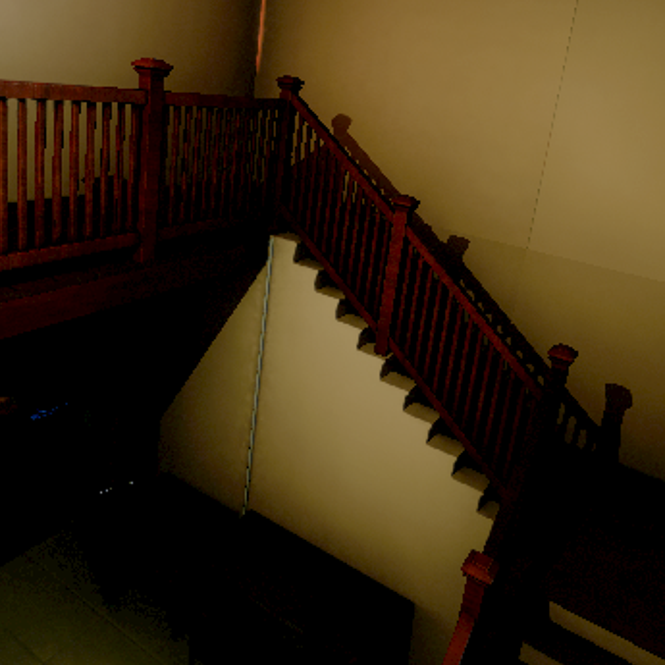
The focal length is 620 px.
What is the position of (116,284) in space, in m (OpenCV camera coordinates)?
(-1.14, -0.28, 3.28)

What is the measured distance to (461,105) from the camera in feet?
15.6

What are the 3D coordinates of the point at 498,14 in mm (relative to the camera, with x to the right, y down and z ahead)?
(1289, -2466, 4402)

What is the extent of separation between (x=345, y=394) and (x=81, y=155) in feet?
8.62

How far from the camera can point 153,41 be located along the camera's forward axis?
15.2ft

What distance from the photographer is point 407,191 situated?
5.24 metres

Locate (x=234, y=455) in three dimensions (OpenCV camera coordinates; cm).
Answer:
(-76, 91, 507)

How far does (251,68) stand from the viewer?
5.66 m

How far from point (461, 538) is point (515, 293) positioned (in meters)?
1.94

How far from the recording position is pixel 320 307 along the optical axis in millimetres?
4226

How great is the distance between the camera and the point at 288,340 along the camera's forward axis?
14.6 feet

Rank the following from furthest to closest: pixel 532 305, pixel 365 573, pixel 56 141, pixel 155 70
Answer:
pixel 532 305, pixel 365 573, pixel 155 70, pixel 56 141

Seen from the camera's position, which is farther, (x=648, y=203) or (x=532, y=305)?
(x=532, y=305)

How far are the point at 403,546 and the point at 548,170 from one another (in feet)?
9.49

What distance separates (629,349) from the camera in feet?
15.3

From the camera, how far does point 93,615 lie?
5.10m

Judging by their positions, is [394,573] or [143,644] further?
[143,644]

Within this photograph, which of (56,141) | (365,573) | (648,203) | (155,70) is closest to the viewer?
(56,141)

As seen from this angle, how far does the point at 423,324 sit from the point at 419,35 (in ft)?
8.36

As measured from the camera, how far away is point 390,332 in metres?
4.07

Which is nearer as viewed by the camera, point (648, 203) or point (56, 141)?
point (56, 141)

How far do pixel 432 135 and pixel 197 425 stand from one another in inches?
121

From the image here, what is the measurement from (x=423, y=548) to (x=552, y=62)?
3546mm
